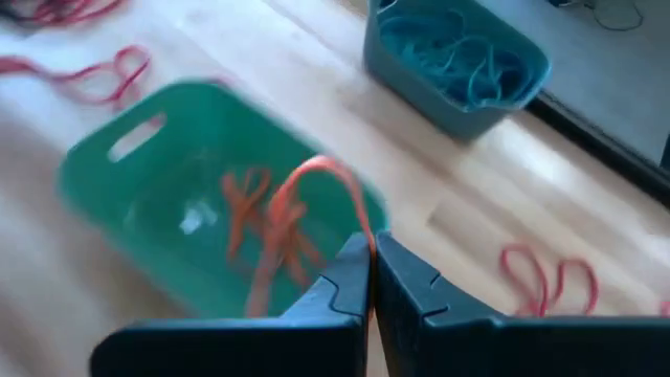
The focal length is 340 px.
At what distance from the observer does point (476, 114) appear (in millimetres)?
263

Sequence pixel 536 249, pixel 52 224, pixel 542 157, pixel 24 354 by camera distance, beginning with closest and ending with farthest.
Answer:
pixel 24 354 → pixel 52 224 → pixel 536 249 → pixel 542 157

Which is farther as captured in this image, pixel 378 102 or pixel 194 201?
pixel 378 102

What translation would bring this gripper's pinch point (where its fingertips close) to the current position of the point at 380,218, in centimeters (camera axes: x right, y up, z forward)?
(1.1, 0.2, 7.8)

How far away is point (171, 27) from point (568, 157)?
386 mm

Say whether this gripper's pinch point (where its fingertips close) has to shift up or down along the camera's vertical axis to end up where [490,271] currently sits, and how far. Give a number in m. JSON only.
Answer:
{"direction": "down", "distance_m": 0.043}

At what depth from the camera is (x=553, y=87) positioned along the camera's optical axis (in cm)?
180.3

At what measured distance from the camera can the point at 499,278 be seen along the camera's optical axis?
0.817 ft

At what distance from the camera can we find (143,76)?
0.870 feet

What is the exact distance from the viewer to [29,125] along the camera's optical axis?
228 mm

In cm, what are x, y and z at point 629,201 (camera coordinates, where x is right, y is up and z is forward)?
(26.9, -1.2, 31.4)

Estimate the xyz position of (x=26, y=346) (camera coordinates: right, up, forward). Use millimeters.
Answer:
(-162, -81, 173)

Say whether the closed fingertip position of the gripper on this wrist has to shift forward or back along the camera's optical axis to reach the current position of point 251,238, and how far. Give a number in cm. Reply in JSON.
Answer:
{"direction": "forward", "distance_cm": 11.3}

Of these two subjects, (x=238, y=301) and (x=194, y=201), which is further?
(x=194, y=201)

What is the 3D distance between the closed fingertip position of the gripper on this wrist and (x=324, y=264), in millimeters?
120

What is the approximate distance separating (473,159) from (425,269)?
244 mm

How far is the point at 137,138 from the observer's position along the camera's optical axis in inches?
9.30

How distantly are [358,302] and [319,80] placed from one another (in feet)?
0.882

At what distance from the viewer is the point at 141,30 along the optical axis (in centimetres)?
28.7

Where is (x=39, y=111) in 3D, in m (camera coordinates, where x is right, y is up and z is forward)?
(-0.210, 0.053, 0.234)

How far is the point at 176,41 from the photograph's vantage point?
0.951 feet

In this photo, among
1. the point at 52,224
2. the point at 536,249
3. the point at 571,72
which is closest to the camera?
the point at 52,224

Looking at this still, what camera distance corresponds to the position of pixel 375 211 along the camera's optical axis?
189 millimetres

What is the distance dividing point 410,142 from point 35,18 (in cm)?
31.8

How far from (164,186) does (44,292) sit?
84mm

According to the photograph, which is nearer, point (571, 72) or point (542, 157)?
point (542, 157)

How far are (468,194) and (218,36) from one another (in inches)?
10.15
